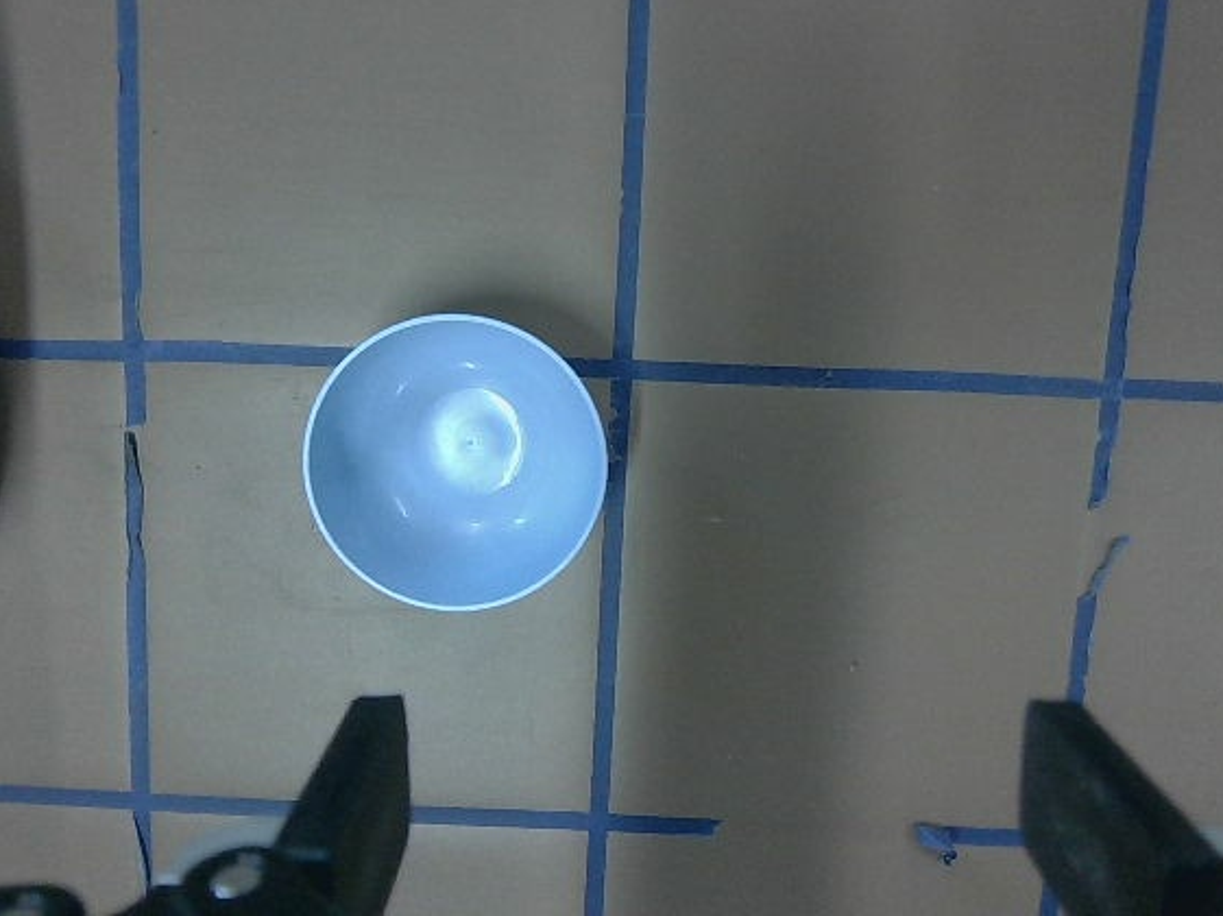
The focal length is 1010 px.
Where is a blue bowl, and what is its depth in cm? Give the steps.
Pixel: (454, 456)
Edge pixels: (304, 462), (604, 462)
Span in the image = 604 − 304 = 300 px
Actual span ≈ 13.4 cm
Depth = focal length × actual span ÷ span in the image = 1010 × 13.4 ÷ 300 = 45.1 cm
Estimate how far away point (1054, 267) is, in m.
0.489
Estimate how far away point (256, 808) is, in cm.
53.4
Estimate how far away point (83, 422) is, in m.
0.505
